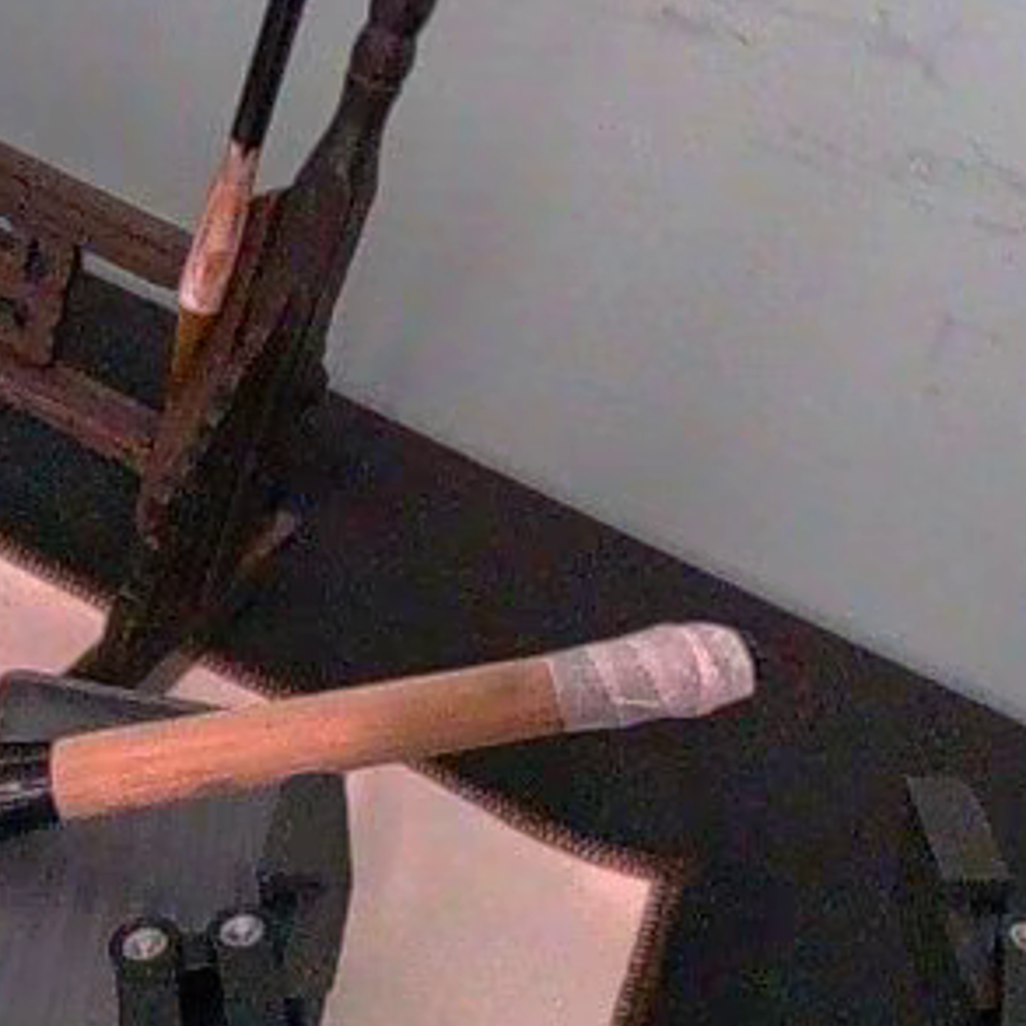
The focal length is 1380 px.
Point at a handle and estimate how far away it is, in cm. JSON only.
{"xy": [684, 670], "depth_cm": 23.1}
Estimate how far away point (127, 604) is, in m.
0.30
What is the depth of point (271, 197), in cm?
29.0
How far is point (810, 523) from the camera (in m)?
0.47
